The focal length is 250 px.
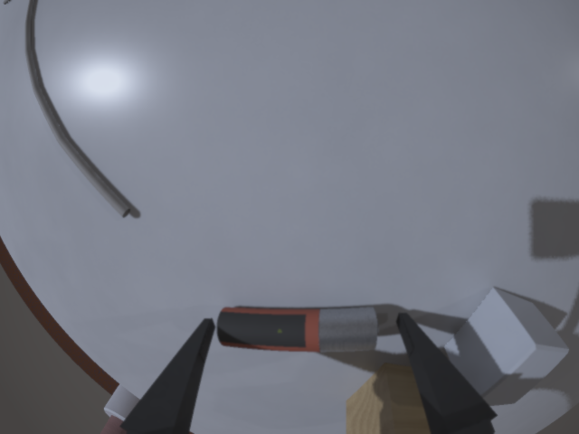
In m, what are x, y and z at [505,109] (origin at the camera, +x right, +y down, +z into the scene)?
(0.078, -0.040, 0.063)

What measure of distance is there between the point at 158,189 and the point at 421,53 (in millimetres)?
111

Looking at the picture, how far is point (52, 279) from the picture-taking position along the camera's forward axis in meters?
0.144

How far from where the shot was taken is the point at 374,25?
0.062 metres

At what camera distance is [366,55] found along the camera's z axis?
6.7 cm

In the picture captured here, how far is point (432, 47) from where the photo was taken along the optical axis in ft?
0.201

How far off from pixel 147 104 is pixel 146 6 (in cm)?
4.5

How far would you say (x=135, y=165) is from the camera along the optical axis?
0.093 metres

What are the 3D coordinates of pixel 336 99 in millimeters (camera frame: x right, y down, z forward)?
(15, -38, 74)

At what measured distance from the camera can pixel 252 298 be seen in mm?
107

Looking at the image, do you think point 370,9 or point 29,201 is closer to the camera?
point 370,9

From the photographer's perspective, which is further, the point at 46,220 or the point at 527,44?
the point at 46,220

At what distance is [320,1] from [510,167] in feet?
0.302

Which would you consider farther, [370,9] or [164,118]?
[164,118]

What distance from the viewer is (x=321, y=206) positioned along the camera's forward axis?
8.8 cm

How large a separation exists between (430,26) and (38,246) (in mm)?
277

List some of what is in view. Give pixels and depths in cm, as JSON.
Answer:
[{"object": "cube", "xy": [387, 404], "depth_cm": 9.0}, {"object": "battery", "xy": [298, 329], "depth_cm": 9.0}, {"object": "block", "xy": [505, 348], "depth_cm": 6.5}]

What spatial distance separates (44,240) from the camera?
0.127 metres
